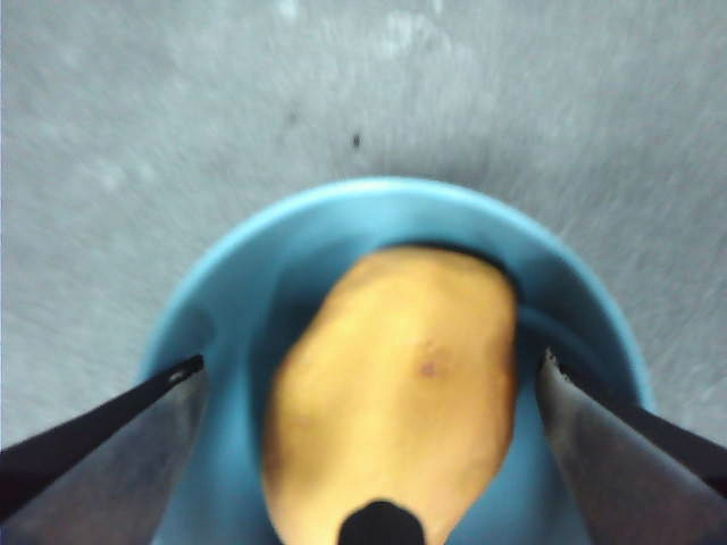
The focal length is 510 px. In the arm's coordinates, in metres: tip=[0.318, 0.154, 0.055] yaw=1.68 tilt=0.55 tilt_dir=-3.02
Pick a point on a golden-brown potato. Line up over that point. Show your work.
Golden-brown potato: at (392, 387)
Where the gripper would land: (372, 369)
Gap right in the image ≈ 0.005 m
Gap up in the image ≈ -0.004 m
Image right, in the arm's axes = (cos(yaw), sin(yaw)) = (cos(1.68), sin(1.68)) = (-0.109, 0.994)
Image up, in the arm's axes = (-sin(yaw), cos(yaw)) = (-0.994, -0.109)
Move = gap right * image right + gap up * image up = 0.005 * (-0.109, 0.994) + (-0.004) * (-0.994, -0.109) = (0.003, 0.005) m
Target = tip + move = (0.318, 0.154) + (0.003, 0.005) = (0.321, 0.159) m
Length of the move = sqrt(0.003^2 + 0.005^2) = 0.006 m
Already lined up (within 0.02 m)? 0.006 < 0.02, so yes
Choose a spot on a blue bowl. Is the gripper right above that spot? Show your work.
Blue bowl: at (228, 329)
Where the gripper would land: (372, 369)
Gap right in the image ≈ -0.040 m
Gap up in the image ≈ 0.010 m
Image right, in the arm's axes = (cos(yaw), sin(yaw)) = (cos(1.68), sin(1.68)) = (-0.109, 0.994)
Image up, in the arm's axes = (-sin(yaw), cos(yaw)) = (-0.994, -0.109)
Move = gap right * image right + gap up * image up = -0.040 * (-0.109, 0.994) + 0.010 * (-0.994, -0.109) = (-0.006, -0.041) m
Target = tip + move = (0.318, 0.154) + (-0.006, -0.041) = (0.312, 0.113) m
Length of the move = sqrt((-0.006)^2 + (-0.041)^2) = 0.041 m
Lined up (within 0.02 m)? 0.041 >= 0.02, so no
